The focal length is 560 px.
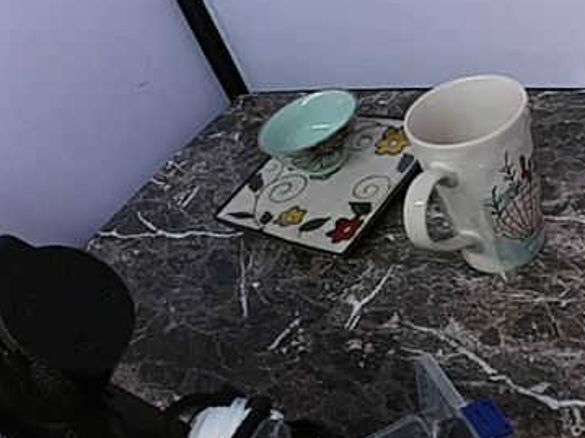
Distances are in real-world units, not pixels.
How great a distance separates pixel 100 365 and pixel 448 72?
625 millimetres

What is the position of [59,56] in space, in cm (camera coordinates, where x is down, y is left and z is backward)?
(-23.4, 35.5, -76.7)

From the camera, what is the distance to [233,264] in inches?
23.51

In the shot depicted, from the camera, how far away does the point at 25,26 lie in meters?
0.719

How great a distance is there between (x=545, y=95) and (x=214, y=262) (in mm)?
419

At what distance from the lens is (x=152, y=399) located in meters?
0.492

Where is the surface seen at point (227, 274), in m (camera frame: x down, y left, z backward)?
(0.059, 0.069, -0.587)

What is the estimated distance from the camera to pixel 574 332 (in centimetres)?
35.8

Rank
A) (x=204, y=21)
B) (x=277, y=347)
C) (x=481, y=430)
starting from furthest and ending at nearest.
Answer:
(x=204, y=21) > (x=277, y=347) > (x=481, y=430)

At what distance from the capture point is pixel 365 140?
65.0cm

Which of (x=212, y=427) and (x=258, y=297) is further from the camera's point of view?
(x=258, y=297)

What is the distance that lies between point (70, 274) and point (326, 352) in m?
0.276

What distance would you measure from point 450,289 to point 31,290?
0.334m

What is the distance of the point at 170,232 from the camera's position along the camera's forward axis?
2.308 feet

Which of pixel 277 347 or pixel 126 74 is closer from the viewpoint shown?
pixel 277 347

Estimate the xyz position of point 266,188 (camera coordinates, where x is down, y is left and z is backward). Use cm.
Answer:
(-3.6, 3.1, -66.1)

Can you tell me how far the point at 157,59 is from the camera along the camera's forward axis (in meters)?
0.890

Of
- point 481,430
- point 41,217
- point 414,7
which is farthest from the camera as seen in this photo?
point 41,217

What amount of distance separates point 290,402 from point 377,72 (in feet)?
1.690

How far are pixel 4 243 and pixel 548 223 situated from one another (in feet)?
1.347

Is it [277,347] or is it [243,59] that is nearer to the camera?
[277,347]

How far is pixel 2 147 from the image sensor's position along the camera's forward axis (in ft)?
2.372

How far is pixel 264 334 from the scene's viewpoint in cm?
49.7
